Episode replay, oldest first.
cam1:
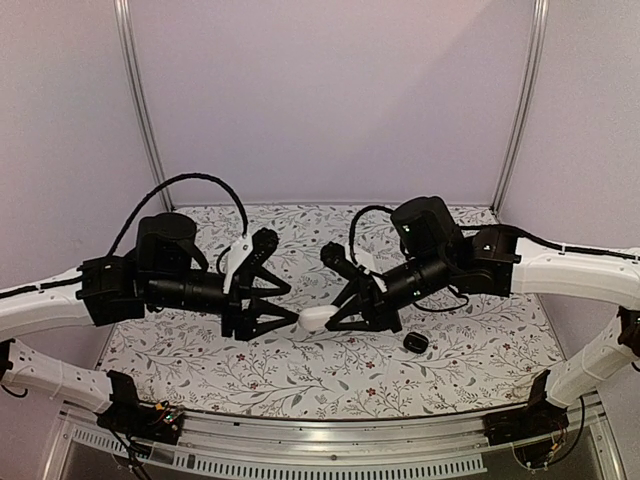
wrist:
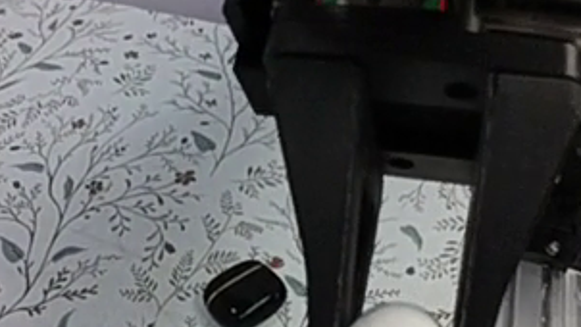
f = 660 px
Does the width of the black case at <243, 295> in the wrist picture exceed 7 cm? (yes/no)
no

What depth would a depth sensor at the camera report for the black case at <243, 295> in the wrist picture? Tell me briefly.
It's 43.7 cm away.

